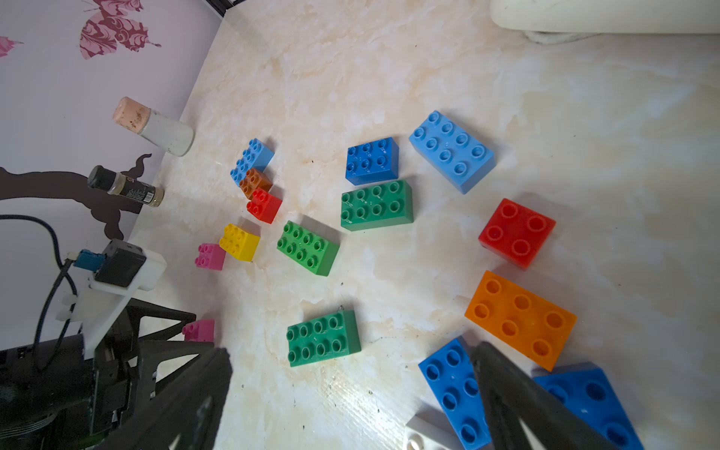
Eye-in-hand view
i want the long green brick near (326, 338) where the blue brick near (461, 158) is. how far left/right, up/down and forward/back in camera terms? right 10.9 cm, up 14.0 cm and back 1.6 cm
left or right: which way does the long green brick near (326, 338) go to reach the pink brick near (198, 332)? left
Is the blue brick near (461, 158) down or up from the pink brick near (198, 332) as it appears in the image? up
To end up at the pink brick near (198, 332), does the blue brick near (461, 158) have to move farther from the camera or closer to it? farther
